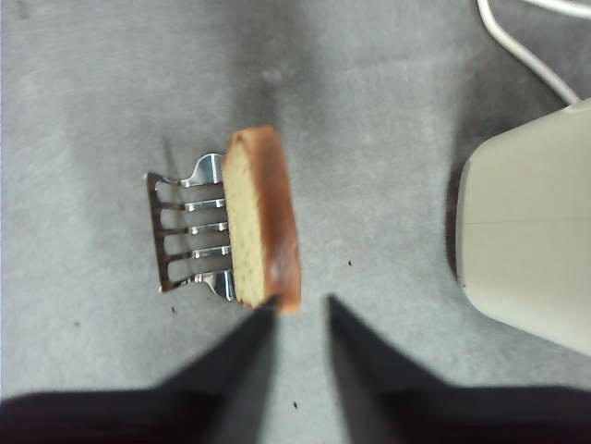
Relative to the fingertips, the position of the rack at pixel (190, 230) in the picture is higher.
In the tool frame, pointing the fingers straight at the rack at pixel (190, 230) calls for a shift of 9 cm to the left and 5 cm down.
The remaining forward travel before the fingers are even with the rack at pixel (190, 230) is 20 cm.
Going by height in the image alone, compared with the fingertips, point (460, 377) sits lower.
